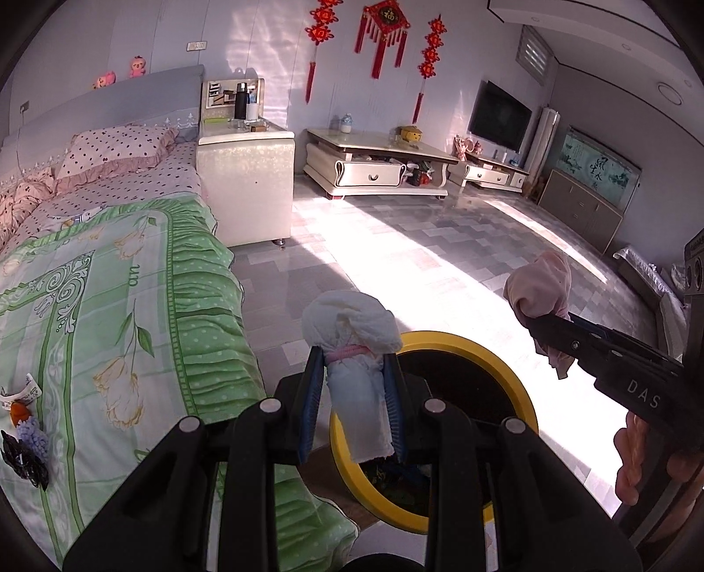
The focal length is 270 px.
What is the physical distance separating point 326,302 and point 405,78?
2965 mm

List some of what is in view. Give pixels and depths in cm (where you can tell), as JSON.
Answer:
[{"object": "green cover", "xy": [110, 308]}, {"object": "tiled floor", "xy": [440, 264], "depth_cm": 155.5}, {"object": "low cabinet", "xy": [374, 163], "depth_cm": 192.8}, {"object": "yellow-rimmed bin", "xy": [490, 365], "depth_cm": 34.3}, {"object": "white nightstand", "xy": [247, 176], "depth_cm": 107.5}]

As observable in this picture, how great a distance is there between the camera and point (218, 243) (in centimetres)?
53.2

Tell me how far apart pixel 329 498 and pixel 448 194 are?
9.679 ft

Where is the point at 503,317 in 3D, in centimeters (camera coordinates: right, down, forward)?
(80.1, 16.8, 128.6)

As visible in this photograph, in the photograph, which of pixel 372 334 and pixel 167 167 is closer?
pixel 372 334

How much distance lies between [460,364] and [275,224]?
3.860 ft

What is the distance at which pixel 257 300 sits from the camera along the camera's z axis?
3.575ft

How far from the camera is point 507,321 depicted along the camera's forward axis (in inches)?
49.72

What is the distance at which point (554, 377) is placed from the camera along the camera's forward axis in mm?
1003

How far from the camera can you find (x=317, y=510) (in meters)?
0.24

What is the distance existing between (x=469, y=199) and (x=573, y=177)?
8.494 feet

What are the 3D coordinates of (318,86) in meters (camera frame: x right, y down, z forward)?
(-0.303, -1.730, 1.877)

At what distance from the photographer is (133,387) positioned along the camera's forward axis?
23.8 centimetres

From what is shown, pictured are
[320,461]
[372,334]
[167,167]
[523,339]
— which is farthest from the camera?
[523,339]

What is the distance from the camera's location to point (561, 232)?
2.95 m

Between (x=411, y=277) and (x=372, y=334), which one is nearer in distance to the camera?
(x=372, y=334)

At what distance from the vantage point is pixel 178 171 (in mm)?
923
